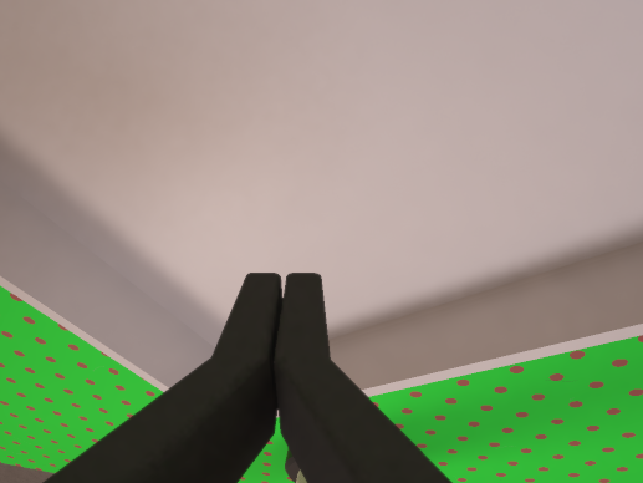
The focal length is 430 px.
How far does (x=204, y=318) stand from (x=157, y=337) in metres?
0.027

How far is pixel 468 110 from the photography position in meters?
0.148

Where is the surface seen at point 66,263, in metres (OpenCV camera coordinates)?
(-0.126, 0.011, 0.215)

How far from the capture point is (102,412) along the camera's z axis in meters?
0.371

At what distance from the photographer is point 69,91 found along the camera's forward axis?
16.7 centimetres

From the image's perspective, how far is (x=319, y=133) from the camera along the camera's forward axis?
0.534 ft

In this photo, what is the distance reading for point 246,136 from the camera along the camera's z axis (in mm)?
168

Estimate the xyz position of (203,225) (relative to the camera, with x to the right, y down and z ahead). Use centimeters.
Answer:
(-5.6, -0.7, 20.4)

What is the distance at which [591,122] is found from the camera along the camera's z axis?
14.4cm

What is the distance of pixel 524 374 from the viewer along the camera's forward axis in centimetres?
24.9

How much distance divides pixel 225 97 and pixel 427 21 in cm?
7.5

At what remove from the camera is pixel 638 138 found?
14.5 centimetres

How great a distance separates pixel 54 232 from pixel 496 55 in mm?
213

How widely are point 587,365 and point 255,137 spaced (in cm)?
21.7
